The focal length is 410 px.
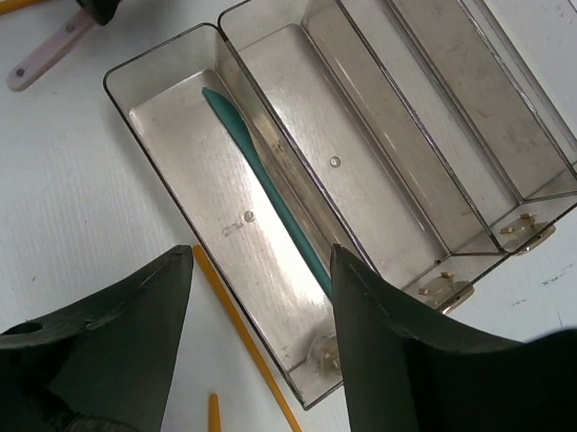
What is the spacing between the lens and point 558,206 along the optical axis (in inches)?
11.23

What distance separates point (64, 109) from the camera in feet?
0.939

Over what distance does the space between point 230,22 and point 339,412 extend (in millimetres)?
279

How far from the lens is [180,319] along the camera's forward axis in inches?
5.30

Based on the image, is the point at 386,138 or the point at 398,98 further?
the point at 386,138

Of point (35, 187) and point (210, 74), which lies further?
point (210, 74)

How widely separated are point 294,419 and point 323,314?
0.075m

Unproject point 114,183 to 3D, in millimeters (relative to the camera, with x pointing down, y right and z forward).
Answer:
(-23, -123, 287)

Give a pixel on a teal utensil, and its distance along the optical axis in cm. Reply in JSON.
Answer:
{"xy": [267, 189], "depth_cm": 30.1}

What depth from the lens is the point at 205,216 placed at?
0.294 m

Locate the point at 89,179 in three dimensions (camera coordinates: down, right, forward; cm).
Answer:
(-2.6, -14.0, 28.4)

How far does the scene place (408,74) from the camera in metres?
0.335

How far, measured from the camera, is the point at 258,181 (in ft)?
0.994

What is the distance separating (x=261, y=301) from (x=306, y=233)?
5.8 centimetres

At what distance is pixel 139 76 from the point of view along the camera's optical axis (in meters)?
0.256

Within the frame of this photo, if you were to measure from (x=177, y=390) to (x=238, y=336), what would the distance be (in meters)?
0.054

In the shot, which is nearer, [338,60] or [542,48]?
[338,60]

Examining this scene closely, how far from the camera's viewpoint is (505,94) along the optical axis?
294mm
